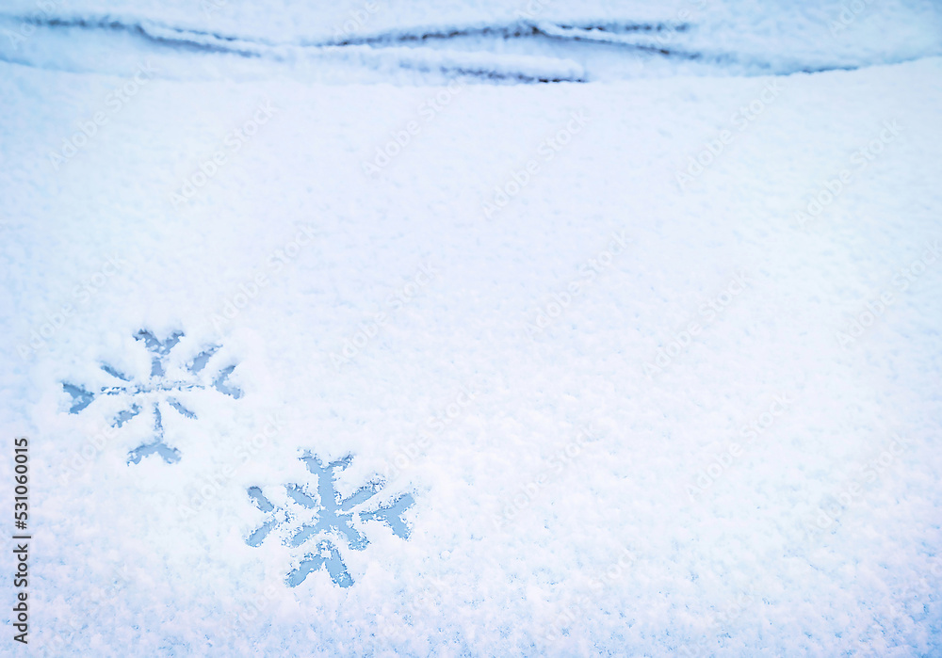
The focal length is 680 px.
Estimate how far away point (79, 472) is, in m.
0.634
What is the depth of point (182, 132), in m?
0.800
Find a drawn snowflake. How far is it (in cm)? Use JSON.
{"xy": [154, 392], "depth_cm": 68.2}
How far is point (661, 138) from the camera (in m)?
0.796
